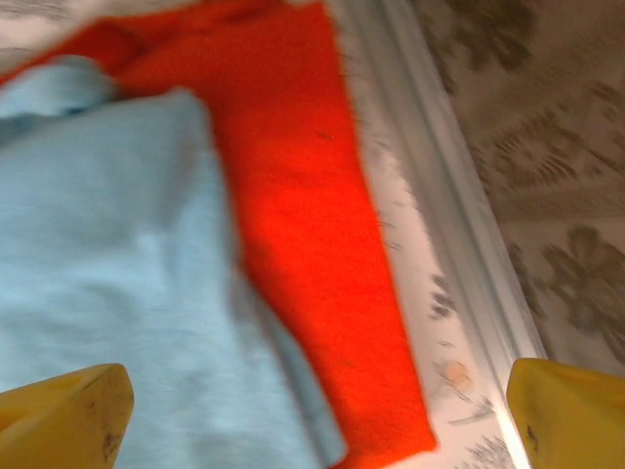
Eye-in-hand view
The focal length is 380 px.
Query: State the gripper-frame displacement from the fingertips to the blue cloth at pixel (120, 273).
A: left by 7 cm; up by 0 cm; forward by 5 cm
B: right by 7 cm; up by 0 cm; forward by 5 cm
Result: A: left by 7 cm; up by 0 cm; forward by 5 cm
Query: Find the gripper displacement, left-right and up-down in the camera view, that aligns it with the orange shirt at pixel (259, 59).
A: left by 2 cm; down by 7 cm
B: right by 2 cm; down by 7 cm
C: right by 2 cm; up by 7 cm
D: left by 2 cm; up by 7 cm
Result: D: left by 2 cm; up by 7 cm
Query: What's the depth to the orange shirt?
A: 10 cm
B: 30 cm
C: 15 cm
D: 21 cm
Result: C: 15 cm
